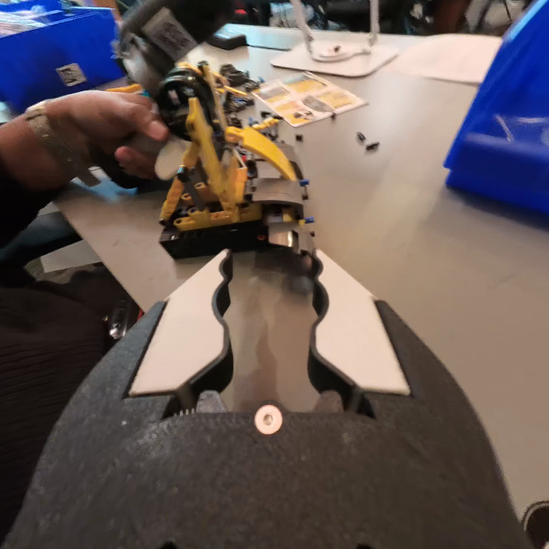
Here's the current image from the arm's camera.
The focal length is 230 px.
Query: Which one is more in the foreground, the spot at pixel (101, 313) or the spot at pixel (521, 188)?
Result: I'd say the spot at pixel (521, 188).
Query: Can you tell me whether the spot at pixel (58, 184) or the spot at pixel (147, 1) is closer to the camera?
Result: The spot at pixel (147, 1) is closest.
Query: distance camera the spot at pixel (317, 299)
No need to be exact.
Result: About 4 inches.
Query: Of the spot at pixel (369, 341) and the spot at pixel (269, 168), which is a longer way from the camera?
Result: The farther one is the spot at pixel (269, 168).
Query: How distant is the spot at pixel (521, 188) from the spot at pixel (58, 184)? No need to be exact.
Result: The distance is about 19 inches.
